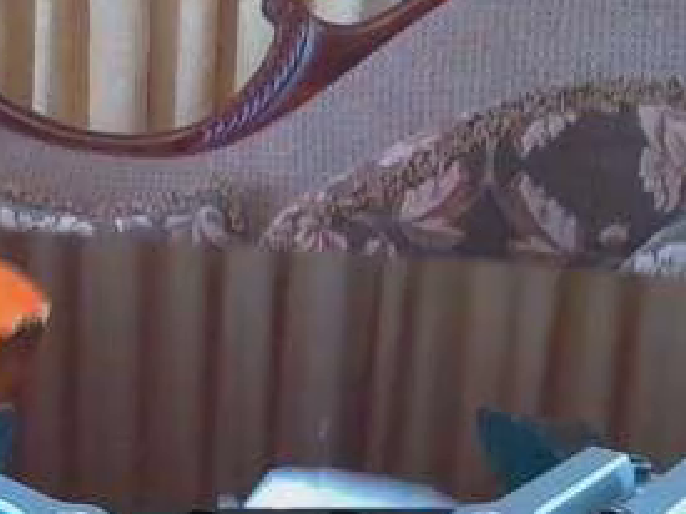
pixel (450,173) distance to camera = 144 cm
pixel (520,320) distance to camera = 44 cm
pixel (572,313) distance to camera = 46 cm
